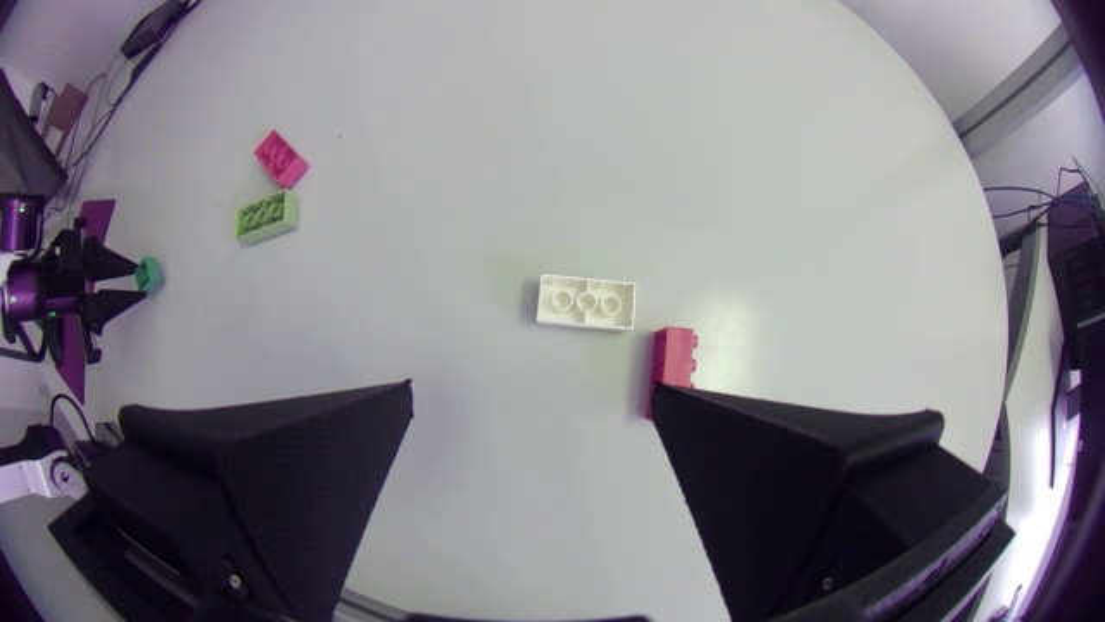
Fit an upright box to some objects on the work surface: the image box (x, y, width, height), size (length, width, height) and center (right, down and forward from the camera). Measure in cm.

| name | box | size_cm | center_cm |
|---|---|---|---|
| white toy brick | [535, 275, 102, 57] | [6.3, 3.3, 2.3] | [2.2, -0.4, 26.6] |
| light green toy brick | [235, 190, 64, 55] | [7.7, 4.2, 2.2] | [-25.7, -7.9, 27.8] |

